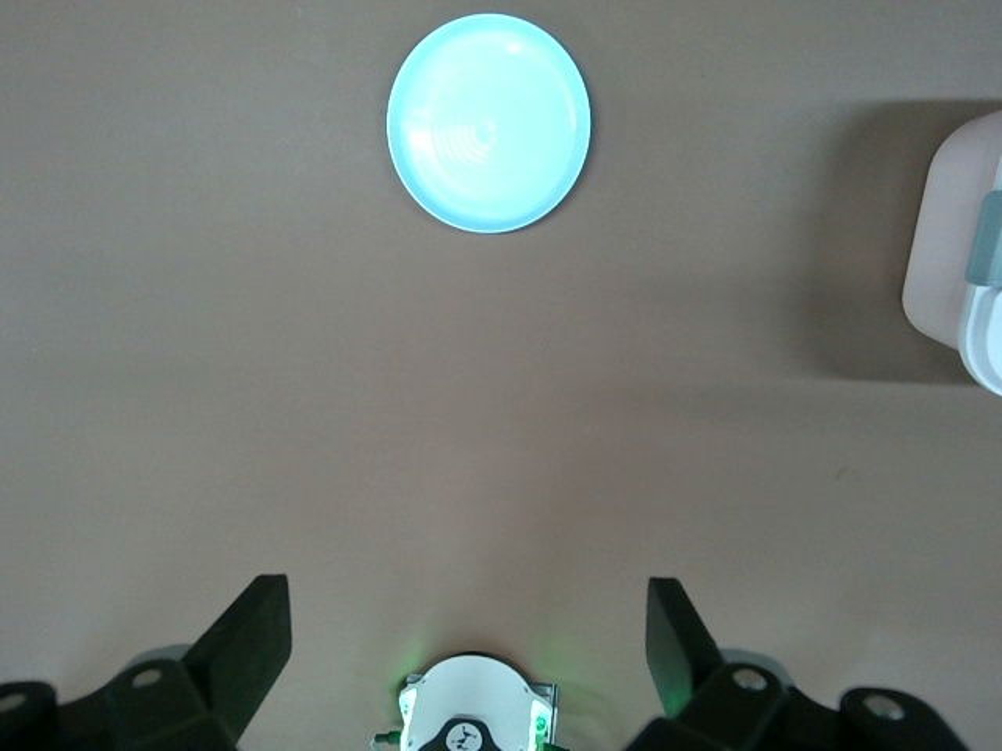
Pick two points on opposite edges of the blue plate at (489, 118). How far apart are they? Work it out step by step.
Real span ≈ 18.4 cm
Edges: (387, 123), (589, 123)
Span in pixels = 589 - 387 = 202 px
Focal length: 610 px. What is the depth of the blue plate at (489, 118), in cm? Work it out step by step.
Distance from the camera = focal length · real span / span in pixels = 610 · 18.4 / 202 = 55.6 cm
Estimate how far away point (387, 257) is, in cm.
60.5
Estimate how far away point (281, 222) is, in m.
0.603
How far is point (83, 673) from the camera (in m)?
0.789
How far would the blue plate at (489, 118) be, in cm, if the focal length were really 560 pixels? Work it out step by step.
Distance from the camera = focal length · real span / span in pixels = 560 · 18.4 / 202 = 51.0 cm
